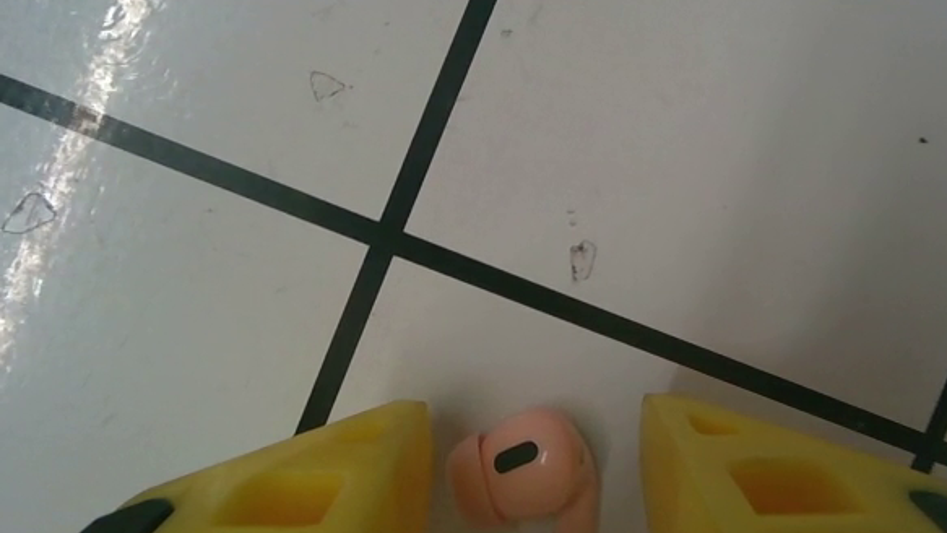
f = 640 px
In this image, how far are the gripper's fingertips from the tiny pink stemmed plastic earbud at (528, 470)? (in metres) 0.006 m
